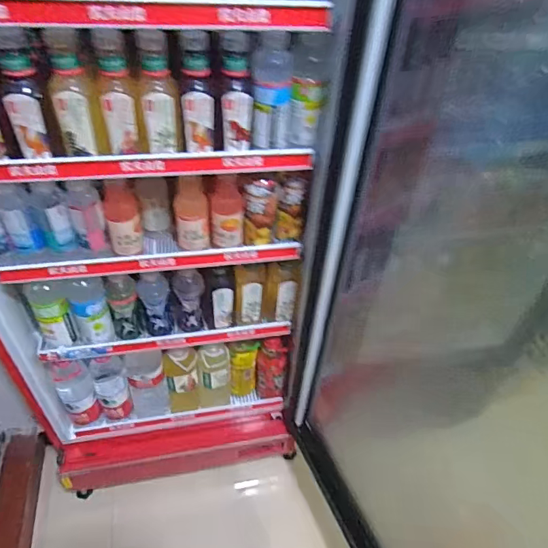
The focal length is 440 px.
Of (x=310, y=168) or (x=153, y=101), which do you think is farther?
(x=310, y=168)

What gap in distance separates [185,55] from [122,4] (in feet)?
0.352

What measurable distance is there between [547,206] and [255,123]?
81.8 cm

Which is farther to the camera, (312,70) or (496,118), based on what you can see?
(496,118)

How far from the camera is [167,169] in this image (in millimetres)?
759

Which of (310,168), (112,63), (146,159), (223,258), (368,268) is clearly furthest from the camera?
(368,268)

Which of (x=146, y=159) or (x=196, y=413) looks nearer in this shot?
(x=146, y=159)

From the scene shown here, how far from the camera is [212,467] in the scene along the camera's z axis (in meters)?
1.420

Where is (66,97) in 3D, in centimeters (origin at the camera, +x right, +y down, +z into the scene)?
(-31.6, -26.8, 66.8)

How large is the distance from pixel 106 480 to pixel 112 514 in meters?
0.103

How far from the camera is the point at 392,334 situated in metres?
1.245

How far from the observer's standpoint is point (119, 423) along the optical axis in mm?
1285

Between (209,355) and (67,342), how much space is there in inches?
13.92

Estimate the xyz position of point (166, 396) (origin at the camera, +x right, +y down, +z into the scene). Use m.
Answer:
(-0.310, 0.353, 1.264)

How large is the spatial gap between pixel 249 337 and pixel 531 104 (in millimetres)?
837

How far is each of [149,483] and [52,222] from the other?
96.6cm

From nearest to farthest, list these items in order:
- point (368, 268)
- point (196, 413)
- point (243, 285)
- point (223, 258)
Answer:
point (223, 258)
point (243, 285)
point (368, 268)
point (196, 413)

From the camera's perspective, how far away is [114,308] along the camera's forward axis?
3.248 feet

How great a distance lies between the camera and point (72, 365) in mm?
1121

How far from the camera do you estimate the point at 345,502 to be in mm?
1243

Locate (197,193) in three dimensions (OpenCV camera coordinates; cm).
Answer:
(-14.9, -15.7, 85.9)

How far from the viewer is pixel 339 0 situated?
642 mm

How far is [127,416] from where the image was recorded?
1.282 metres
